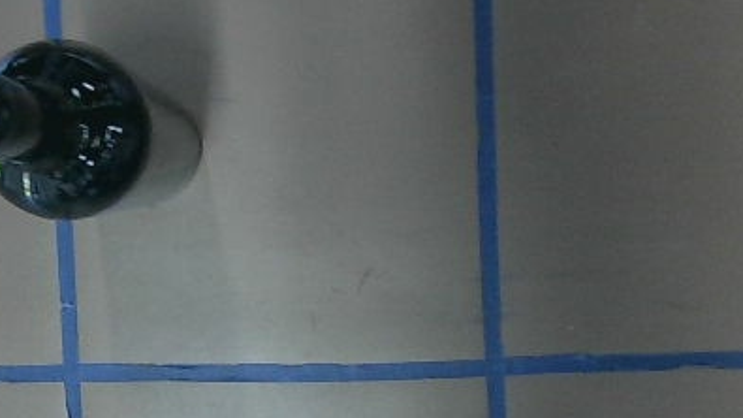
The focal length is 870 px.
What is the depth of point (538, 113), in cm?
47.3
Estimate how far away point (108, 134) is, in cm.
32.4
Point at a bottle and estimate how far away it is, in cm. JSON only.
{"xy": [61, 128], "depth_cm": 29.8}
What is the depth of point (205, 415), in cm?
50.3
